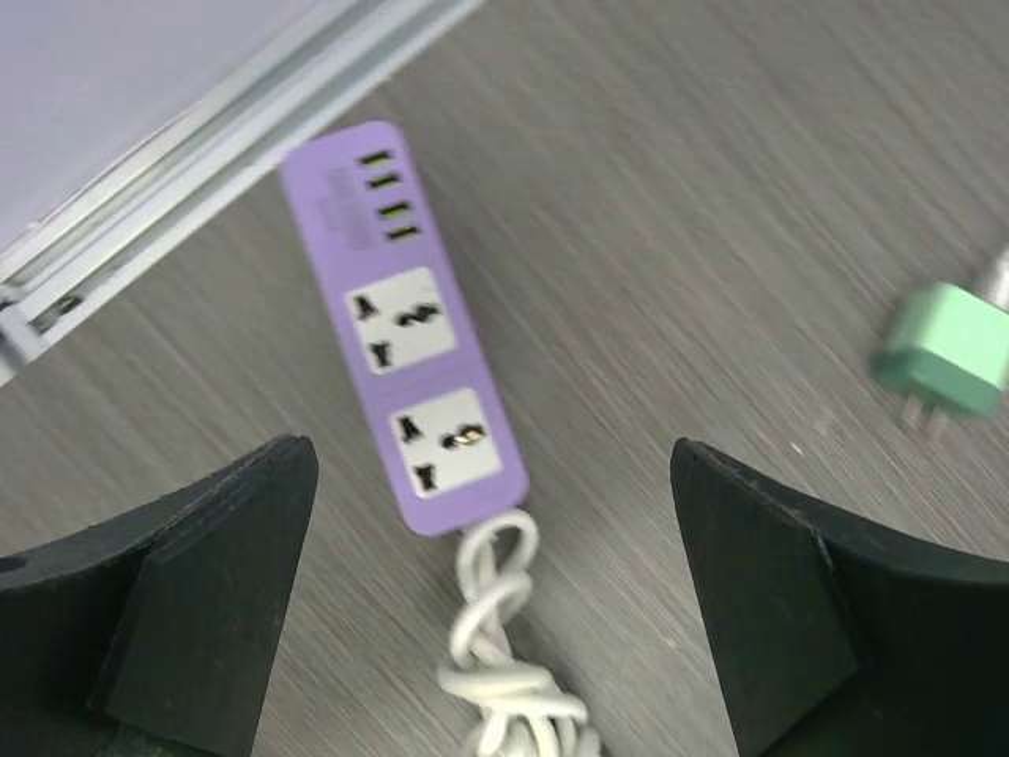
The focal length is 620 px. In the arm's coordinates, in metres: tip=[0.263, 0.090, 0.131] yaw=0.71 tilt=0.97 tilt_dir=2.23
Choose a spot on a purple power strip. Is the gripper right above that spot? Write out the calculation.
Purple power strip: at (355, 196)
Going straight down, the gripper lands at: (479, 450)
Error right in the image ~ -0.047 m
Error up in the image ~ 0.097 m
Image right, in the arm's axes = (cos(yaw), sin(yaw)) = (cos(0.71), sin(0.71)) = (0.758, 0.652)
Image up, in the arm's axes = (-sin(yaw), cos(yaw)) = (-0.652, 0.758)
Move = error right * image right + error up * image up = -0.047 * (0.758, 0.652) + 0.097 * (-0.652, 0.758) = (-0.099, 0.043) m
Target = tip + move = (0.263, 0.090) + (-0.099, 0.043) = (0.164, 0.133) m
Distance to move = sqrt((-0.099)**2 + 0.043**2) = 0.108 m
Lined up (within 0.02 m)? 0.108 >= 0.02, so no
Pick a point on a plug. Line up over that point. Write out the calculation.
Plug: at (943, 355)
Going straight down, the gripper lands at: (479, 450)
Error right in the image ~ 0.191 m
Error up in the image ~ 0.038 m
Image right, in the arm's axes = (cos(yaw), sin(yaw)) = (cos(0.71), sin(0.71)) = (0.758, 0.652)
Image up, in the arm's axes = (-sin(yaw), cos(yaw)) = (-0.652, 0.758)
Move = error right * image right + error up * image up = 0.191 * (0.758, 0.652) + 0.038 * (-0.652, 0.758) = (0.120, 0.153) m
Target = tip + move = (0.263, 0.090) + (0.120, 0.153) = (0.383, 0.243) m
Distance to move = sqrt(0.120**2 + 0.153**2) = 0.194 m
Lined up before the move (within 0.02 m)? 0.194 >= 0.02, so no
